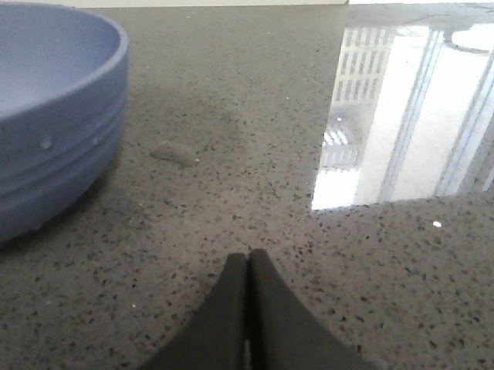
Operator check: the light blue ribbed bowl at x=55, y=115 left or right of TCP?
Left.
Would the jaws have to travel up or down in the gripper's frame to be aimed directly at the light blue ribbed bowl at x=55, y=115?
Up.
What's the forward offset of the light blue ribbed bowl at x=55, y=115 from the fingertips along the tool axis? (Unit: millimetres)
Around 29 millimetres.
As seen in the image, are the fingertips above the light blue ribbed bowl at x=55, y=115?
No.
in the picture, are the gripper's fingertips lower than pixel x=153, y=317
No.
